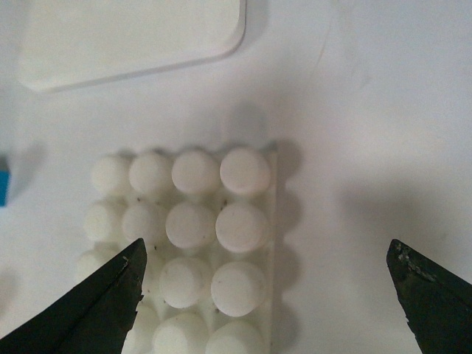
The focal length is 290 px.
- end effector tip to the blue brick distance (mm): 267
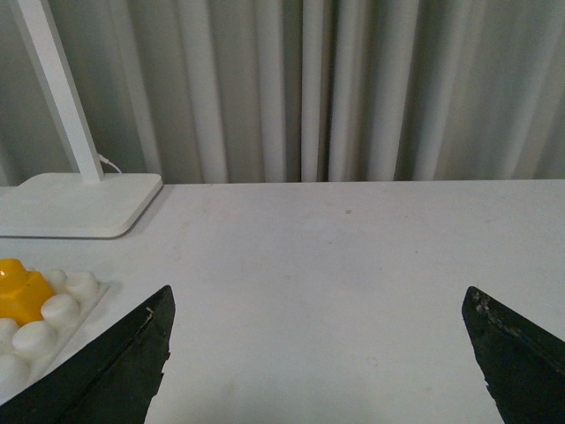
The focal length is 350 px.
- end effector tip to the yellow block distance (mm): 304
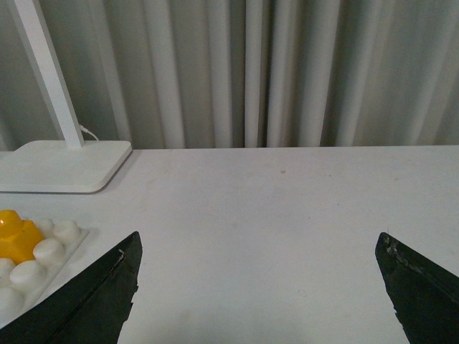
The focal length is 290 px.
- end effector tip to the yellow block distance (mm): 304
